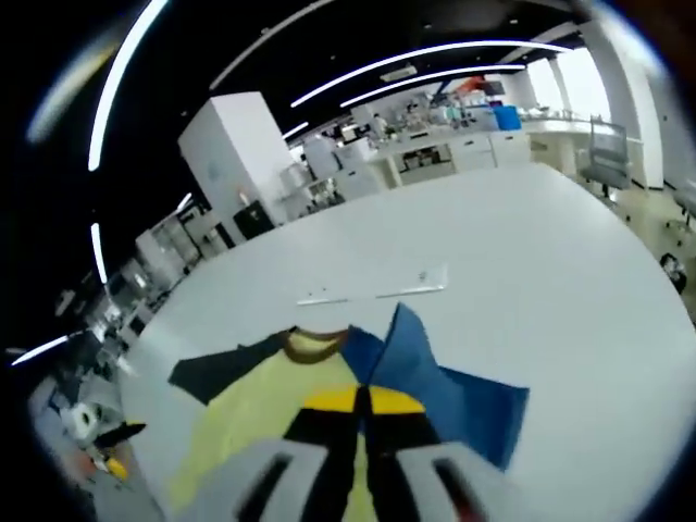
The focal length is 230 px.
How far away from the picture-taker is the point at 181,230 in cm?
463.7

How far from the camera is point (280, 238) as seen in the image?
0.95 meters

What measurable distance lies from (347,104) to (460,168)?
17.352ft

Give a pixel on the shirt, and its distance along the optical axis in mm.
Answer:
(255, 408), 273 mm

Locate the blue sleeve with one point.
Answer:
[450, 397]

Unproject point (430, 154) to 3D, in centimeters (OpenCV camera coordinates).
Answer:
(145.7, -254.6, 402.2)

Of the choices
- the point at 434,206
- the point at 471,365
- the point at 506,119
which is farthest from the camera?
the point at 506,119

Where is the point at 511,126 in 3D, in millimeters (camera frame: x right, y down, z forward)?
(1456, -1457, 1446)

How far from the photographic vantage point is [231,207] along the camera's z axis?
2678 millimetres

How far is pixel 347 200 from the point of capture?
236.7 centimetres

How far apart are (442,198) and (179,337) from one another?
3.281 ft

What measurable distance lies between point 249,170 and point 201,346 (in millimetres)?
2542

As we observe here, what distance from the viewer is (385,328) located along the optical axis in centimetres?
32.7

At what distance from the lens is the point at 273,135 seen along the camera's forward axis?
264.5 centimetres

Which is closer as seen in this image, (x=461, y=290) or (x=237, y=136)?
(x=461, y=290)

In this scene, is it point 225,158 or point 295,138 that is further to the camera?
point 295,138

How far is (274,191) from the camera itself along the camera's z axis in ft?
8.75

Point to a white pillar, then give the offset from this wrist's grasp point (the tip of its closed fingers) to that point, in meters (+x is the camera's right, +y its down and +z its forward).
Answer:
(239, 152), offset (-1.459, -1.596, 2.067)

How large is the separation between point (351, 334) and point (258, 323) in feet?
0.86

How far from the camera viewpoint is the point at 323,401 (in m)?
0.09
